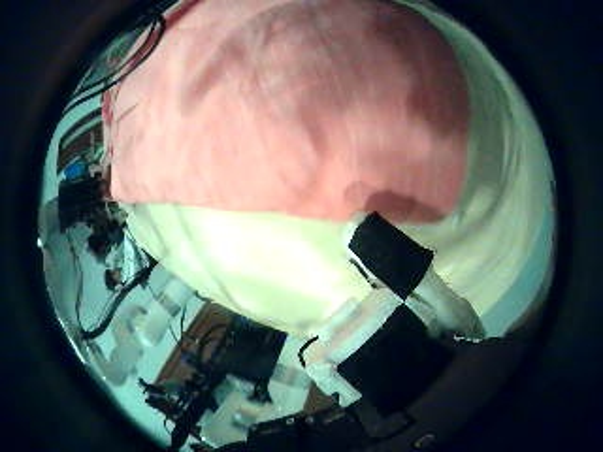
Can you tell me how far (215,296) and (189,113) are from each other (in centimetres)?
37.4

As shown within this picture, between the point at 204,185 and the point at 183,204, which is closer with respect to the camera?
the point at 204,185

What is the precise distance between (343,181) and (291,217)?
4.4 cm

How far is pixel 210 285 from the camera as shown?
26.1cm

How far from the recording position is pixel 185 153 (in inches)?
3.87

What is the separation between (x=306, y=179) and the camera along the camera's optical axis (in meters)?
0.083

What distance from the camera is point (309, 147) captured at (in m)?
0.073

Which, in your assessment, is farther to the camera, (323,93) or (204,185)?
(204,185)

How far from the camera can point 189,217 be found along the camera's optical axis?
146 mm

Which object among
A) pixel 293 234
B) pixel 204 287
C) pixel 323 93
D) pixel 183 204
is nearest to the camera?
pixel 323 93

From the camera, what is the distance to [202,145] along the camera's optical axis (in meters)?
0.090

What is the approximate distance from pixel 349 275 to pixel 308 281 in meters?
0.044

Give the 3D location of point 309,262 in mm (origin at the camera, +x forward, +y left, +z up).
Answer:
(122, -12, -36)

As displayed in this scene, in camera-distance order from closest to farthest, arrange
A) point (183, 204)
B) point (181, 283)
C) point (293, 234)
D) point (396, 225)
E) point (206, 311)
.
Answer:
point (396, 225) → point (293, 234) → point (183, 204) → point (181, 283) → point (206, 311)

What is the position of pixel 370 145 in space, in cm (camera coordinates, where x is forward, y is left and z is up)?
(6.2, -3.8, 3.9)

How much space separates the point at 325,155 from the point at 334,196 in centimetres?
2.5

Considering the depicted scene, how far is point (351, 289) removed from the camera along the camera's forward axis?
0.126m

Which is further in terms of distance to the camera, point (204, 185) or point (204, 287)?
point (204, 287)

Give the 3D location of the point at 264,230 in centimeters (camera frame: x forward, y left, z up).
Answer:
(11.7, 2.7, -0.7)

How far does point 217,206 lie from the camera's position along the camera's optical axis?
0.392 ft

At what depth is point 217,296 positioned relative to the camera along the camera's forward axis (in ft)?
0.960

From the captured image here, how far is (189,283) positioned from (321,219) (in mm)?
460

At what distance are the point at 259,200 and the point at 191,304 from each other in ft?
6.176
